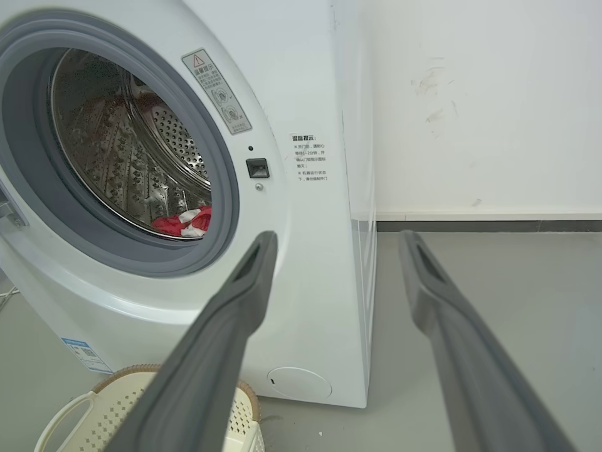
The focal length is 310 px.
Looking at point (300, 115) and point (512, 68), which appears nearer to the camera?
point (300, 115)

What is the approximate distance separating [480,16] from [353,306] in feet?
2.346

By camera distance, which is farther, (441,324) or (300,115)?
(300,115)

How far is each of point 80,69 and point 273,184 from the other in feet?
1.325

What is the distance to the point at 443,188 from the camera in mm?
881

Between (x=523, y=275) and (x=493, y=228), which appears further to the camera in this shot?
(x=493, y=228)

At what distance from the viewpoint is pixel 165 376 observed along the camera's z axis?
65 millimetres

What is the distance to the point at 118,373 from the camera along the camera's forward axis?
54.2cm

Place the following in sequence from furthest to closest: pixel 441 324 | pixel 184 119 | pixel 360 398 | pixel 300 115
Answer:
1. pixel 360 398
2. pixel 184 119
3. pixel 300 115
4. pixel 441 324

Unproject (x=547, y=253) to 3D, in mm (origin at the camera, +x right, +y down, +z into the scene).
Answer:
(693, 77, 791)

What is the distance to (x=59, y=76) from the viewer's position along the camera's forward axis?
17.50 inches

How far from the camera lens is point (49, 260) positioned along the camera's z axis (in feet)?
1.727

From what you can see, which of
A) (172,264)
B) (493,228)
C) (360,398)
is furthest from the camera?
(493,228)

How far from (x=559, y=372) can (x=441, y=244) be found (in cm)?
44.4

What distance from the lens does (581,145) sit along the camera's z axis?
2.341 feet

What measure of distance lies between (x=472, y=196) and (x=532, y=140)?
21.1 centimetres

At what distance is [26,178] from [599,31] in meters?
1.111

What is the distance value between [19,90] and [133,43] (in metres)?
0.212

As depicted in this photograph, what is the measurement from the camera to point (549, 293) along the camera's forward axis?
681 mm

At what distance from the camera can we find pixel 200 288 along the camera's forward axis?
479mm

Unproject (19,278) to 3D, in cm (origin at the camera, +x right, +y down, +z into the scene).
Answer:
(-47.4, 8.8, 54.9)

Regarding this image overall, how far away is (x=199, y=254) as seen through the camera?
432 millimetres

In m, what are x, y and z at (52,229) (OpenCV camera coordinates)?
(-0.368, 0.005, 0.483)
